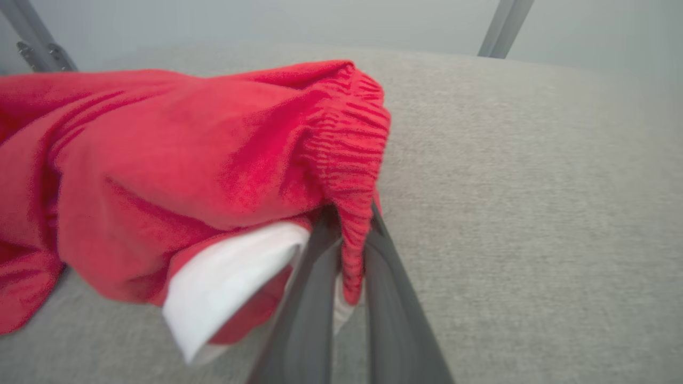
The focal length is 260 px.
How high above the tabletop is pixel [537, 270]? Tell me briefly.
It's 0 mm up.
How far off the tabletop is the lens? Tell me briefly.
It's 120 mm up.
